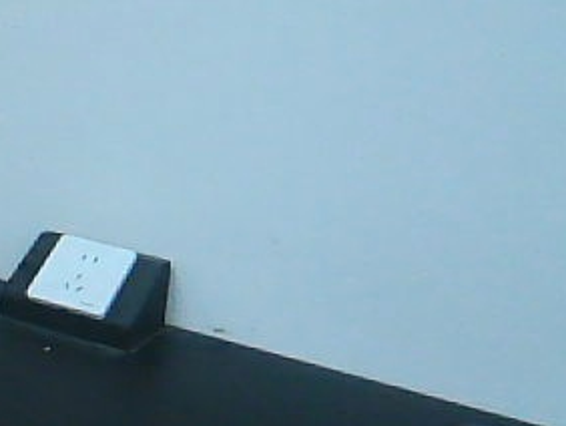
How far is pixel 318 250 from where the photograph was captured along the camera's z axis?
946 millimetres

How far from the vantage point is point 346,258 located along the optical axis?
940 millimetres

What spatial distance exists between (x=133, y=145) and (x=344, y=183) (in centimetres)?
21.3

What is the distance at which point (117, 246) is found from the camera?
100.8cm

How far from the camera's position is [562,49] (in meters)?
0.847

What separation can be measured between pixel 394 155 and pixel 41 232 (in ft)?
1.247

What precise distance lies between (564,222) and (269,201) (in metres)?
0.257

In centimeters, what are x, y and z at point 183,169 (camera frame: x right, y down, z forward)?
(-9.6, -4.2, 96.7)

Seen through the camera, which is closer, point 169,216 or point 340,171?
point 340,171

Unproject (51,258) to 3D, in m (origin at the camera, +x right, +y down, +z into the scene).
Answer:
(-0.232, 0.045, 0.980)

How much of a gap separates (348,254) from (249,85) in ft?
0.594

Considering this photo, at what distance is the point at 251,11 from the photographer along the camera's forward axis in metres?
0.909

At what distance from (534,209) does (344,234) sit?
16.5cm

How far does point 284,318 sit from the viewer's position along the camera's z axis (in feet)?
3.189

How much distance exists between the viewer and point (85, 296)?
37.21 inches

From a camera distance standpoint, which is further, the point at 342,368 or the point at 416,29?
the point at 342,368

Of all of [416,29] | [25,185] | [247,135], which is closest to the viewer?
[416,29]

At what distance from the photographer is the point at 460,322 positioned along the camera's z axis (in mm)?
923

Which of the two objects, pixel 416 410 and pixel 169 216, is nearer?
pixel 416 410

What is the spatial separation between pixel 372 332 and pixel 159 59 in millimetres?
327

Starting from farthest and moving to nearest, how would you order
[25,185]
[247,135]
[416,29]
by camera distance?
[25,185] → [247,135] → [416,29]

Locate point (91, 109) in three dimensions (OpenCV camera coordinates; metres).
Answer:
(-0.190, -0.103, 0.979)

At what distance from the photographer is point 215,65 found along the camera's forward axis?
931 millimetres
